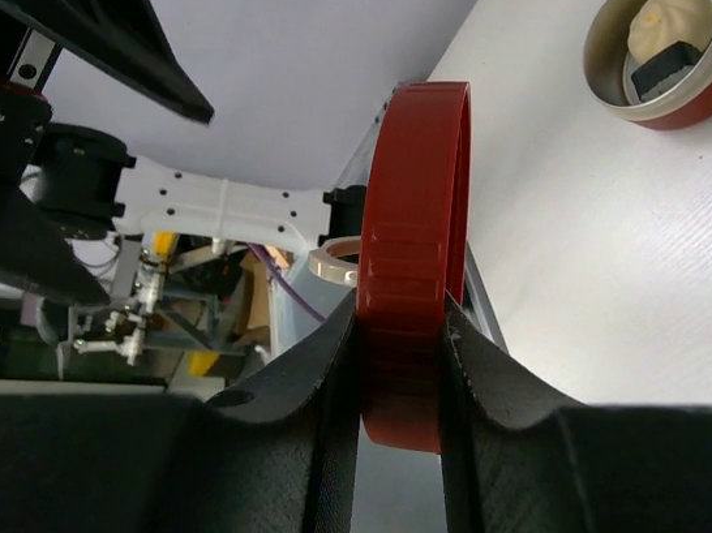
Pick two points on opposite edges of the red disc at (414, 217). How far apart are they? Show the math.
Physical size ≈ 9.3 cm
Edges: (399, 447), (423, 84)
Size in the image = √((423 - 399)² + (447 - 84)²) = 364 px
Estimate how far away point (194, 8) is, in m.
0.648
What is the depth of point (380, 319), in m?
0.116
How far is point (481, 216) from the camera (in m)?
0.561
